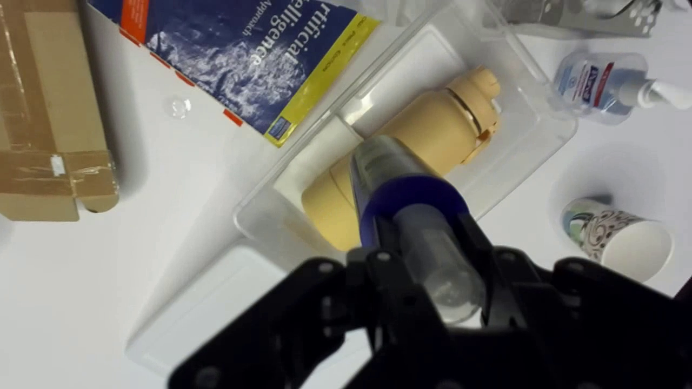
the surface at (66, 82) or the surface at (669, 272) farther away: The surface at (669, 272)
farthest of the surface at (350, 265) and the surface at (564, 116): The surface at (564, 116)
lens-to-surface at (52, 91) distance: 0.403 metres
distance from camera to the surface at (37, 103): 0.406 metres
